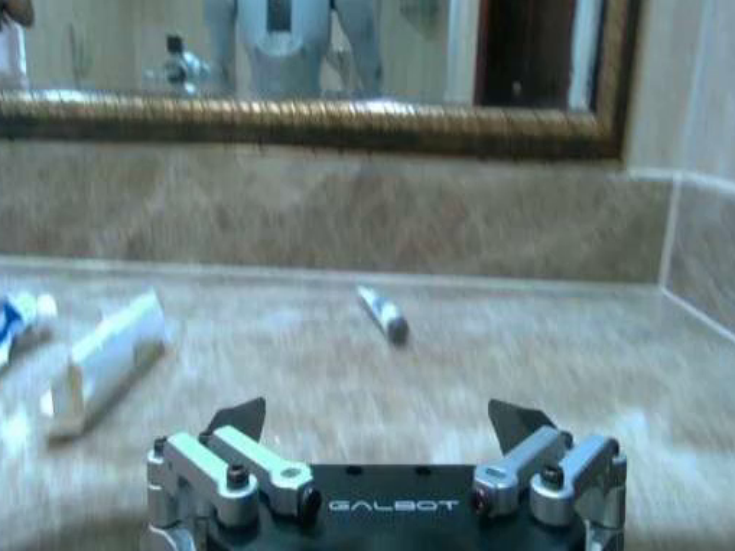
From where the picture was taken, the spot at [500, 121] is about 61.2 cm away.
Between the spot at [12, 499] and the spot at [384, 133], the greater distance from the camera belongs to the spot at [384, 133].
A string stretched from the spot at [354, 424] to the spot at [277, 228] would measure 32.2 cm.
The scene depth at the spot at [542, 245] is 65.1 cm.
The range from the camera to the spot at [354, 424] is 37.8 cm.
The distance between the lens and the spot at [277, 228] is 64.6 cm.
In camera coordinates, the spot at [685, 475] has a depth of 35.1 cm.
Measured in 3D, the distance from the spot at [500, 121] to the spot at [542, 245] is 14.2 cm.
